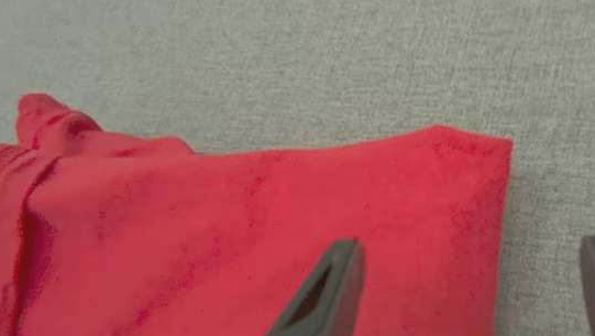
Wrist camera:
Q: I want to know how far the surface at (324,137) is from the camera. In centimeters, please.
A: It's 19.8 centimeters away.
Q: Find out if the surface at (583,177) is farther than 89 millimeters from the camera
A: yep
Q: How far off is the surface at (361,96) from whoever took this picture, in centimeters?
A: Looks like 19.7 centimeters.
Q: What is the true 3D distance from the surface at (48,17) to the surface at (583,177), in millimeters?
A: The distance is about 368 millimeters.
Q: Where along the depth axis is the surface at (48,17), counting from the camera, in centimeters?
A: About 40.4 centimeters from the camera.
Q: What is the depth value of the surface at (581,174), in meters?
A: Its depth is about 0.135 meters.
